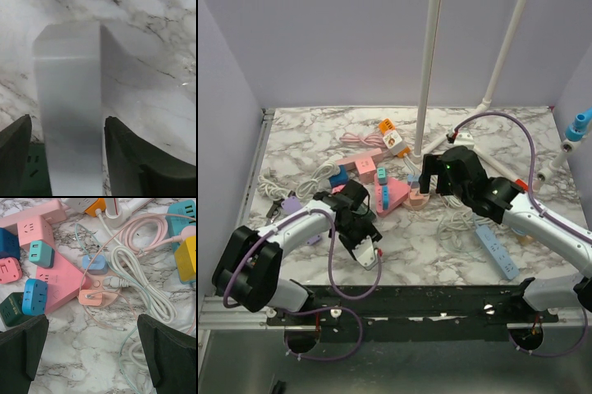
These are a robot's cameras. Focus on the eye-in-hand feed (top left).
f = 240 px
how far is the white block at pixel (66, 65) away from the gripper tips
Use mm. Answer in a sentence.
Measured from the fingertips, the white block at pixel (66, 65) is 54 mm away.

